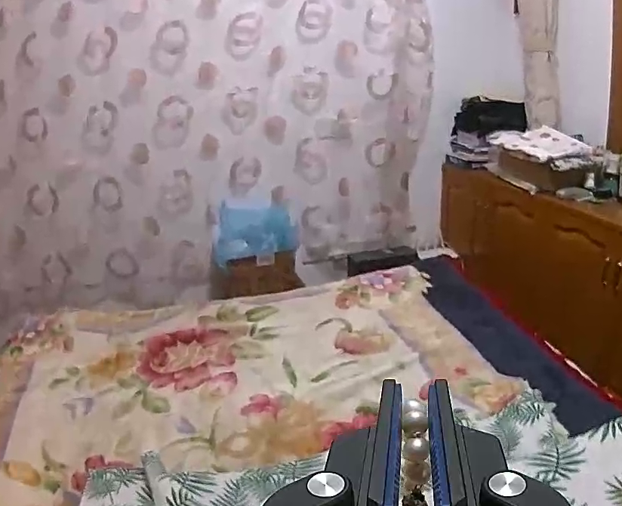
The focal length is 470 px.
Query: What's the depth to the point at column 94, row 350? Use centimeters. Round it. Answer in JSON.
Result: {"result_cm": 118}
Query: What's the depth to the point at column 571, row 276? Use centimeters. Round it. Answer in JSON.
Result: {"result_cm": 152}
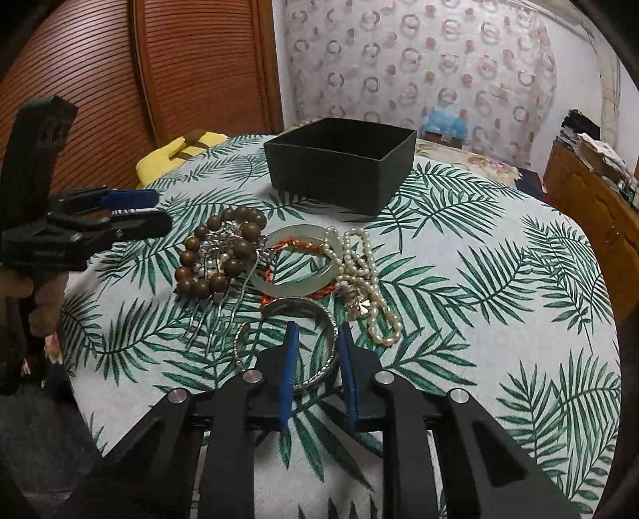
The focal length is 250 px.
Query: What's the depth to the point at column 354, row 350? Use centimeters. Round it. Answer in JSON.
Result: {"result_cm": 9}
Query: What's the depth to the point at column 186, row 208? Use centimeters. Round it. Answer in JSON.
Result: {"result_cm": 26}
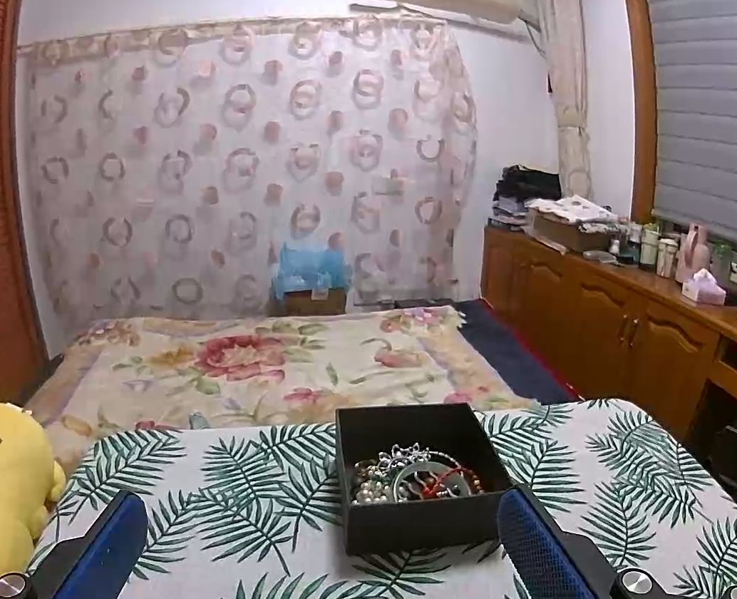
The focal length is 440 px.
Query: What's the depth to the point at column 299, row 401? Use centimeters. Round it. Answer in JSON.
Result: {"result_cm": 101}
Query: What's the depth to the point at column 274, row 392? Use centimeters. Round it. Answer in JSON.
Result: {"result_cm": 106}
